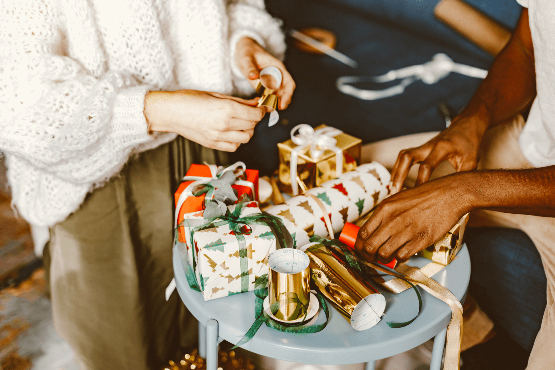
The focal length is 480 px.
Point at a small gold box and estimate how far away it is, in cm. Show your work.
Location: (319, 165)
Edges: (278, 174), (362, 147)
Size in the image = sqrt((362 - 278)^2 + (174 - 147)^2) = 88 px
Actual size ≈ 15.3 cm
Distance from the camera = focal length * actual size / size in the image = 480 * 15.3 / 88 = 83.5 cm
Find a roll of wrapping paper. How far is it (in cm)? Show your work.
Location: (345, 288)
Edges: (306, 245), (376, 322)
Size in the image = sqrt((376 - 306)^2 + (322 - 245)^2) = 104 px
Actual size ≈ 13.4 cm
Distance from the camera = focal length * actual size / size in the image = 480 * 13.4 / 104 = 61.8 cm
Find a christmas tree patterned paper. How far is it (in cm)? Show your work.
Location: (334, 202)
Edges: (285, 226), (389, 175)
Size in the image = sqrt((389 - 285)^2 + (226 - 175)^2) = 116 px
Actual size ≈ 18.2 cm
Distance from the camera = focal length * actual size / size in the image = 480 * 18.2 / 116 = 75.3 cm
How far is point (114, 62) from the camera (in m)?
0.71
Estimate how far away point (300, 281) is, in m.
0.58
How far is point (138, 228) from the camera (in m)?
0.83
